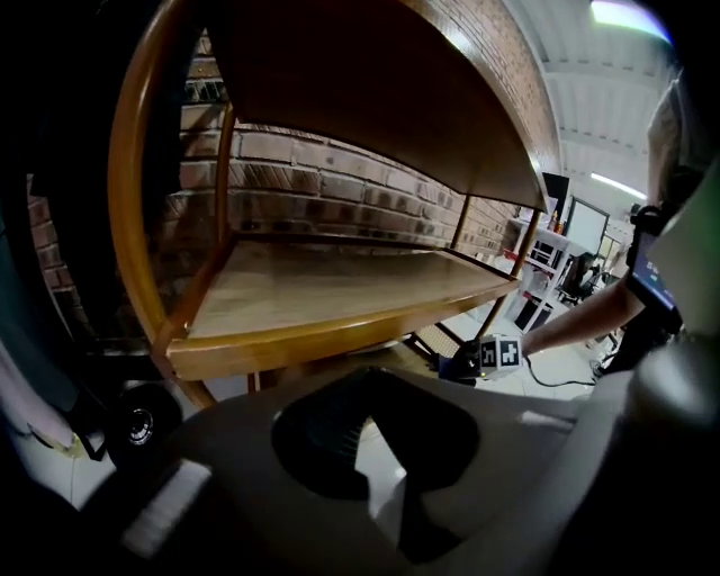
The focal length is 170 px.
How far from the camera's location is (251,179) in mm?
277

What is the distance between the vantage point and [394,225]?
513 millimetres

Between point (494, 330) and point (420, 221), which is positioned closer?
point (420, 221)

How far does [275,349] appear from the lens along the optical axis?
0.295ft

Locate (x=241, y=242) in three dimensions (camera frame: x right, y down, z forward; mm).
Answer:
(-237, -83, 285)

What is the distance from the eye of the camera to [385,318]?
5.06 inches

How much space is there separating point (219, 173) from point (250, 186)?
9.0 cm

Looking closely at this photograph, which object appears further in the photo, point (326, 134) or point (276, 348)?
point (326, 134)

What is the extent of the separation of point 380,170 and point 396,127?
0.238 metres

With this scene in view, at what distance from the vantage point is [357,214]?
1.427 ft

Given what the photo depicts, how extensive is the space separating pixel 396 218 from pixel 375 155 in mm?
195

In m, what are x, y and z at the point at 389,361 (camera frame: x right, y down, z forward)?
(0.098, 0.284, 0.597)

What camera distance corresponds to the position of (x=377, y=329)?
0.128m

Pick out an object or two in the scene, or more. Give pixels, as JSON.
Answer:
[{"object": "ceiling lamp", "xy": [630, 12]}]

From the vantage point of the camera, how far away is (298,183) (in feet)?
1.081

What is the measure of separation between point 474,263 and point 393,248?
0.266 meters

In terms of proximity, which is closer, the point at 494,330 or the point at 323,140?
the point at 323,140

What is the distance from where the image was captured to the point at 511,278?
0.366m
